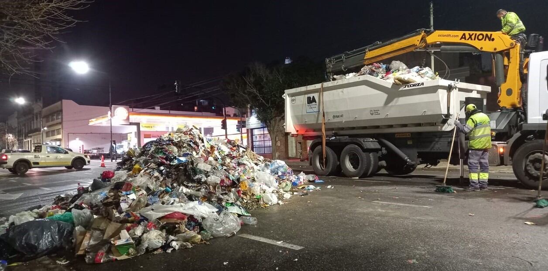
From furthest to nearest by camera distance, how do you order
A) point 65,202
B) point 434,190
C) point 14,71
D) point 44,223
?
point 434,190, point 65,202, point 14,71, point 44,223

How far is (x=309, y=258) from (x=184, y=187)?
3.09 metres

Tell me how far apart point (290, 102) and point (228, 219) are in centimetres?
699

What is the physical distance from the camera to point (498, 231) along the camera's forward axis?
3.95 m

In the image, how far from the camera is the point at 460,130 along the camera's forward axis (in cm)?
720

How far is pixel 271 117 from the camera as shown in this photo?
19422 mm

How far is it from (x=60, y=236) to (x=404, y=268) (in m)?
3.73

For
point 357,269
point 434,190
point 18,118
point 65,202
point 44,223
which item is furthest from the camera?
point 18,118

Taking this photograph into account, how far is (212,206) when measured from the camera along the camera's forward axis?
4855 millimetres

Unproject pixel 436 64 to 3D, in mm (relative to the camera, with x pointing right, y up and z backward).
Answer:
(5816, 2530, -11891)

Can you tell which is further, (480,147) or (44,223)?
(480,147)

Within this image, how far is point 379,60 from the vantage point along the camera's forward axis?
32.1ft

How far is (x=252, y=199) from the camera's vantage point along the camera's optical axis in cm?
614

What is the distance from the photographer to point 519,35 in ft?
23.5

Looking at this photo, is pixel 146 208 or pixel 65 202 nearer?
pixel 146 208

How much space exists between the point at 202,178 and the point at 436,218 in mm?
3768

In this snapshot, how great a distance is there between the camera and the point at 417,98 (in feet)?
25.6

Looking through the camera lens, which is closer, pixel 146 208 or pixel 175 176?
pixel 146 208

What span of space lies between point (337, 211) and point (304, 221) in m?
0.80

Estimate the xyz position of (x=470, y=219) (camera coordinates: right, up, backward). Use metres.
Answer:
(2.67, -1.14, -4.51)

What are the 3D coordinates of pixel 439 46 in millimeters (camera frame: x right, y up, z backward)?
(4143, 2222, -8336)

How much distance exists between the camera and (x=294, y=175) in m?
8.95

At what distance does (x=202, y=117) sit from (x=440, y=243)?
3412 cm
